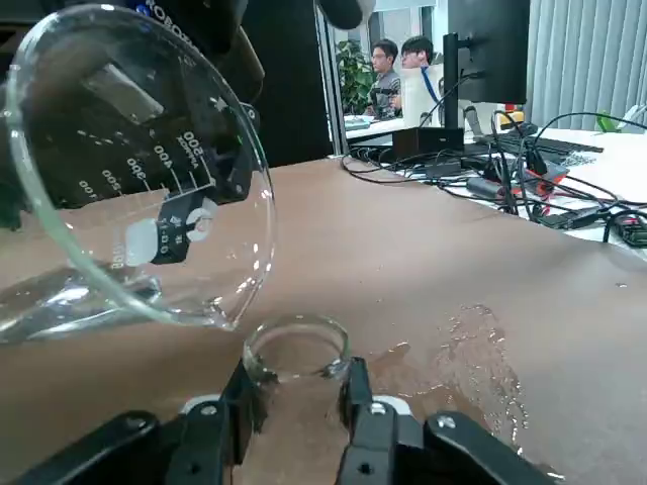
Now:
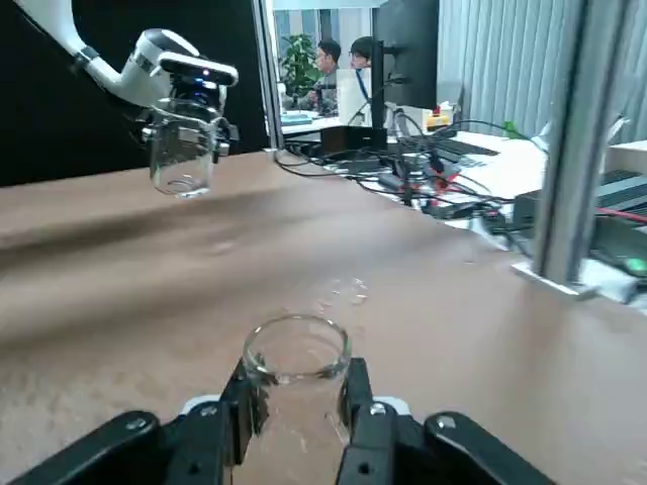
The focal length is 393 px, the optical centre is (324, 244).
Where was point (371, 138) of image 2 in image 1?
[447, 140]
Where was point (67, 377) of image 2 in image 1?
hidden
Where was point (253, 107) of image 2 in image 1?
[316, 113]
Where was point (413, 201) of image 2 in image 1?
[519, 208]
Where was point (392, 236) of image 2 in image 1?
[507, 252]
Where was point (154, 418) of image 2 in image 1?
on the gripper
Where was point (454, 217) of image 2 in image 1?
[574, 227]
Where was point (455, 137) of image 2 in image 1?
[538, 134]
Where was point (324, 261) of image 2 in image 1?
[433, 283]
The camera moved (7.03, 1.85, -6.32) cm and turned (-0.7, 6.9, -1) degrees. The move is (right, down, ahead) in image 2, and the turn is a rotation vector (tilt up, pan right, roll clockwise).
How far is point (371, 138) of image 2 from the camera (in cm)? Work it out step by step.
In image 1: (447, 140)
Lens distortion: small
Without the rotation = (447, 140) rotated by (0.7, -6.9, 1) degrees = (399, 140)
Shift in x = 399 − 371 = 28 px
Pixels from centre = 399 − 324 = 75 px
Depth = (focal length × move right − pixels from centre × move ahead) / shift = (393 × 7.03 − 75 × (-6.32)) / 28 = (2762.79 − (-474)) / 28 = 3236.79 / 28 = 115.6 cm
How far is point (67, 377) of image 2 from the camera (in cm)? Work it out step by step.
In image 1: hidden, so can't triangulate
Depth by eye ≈ 34.2 cm
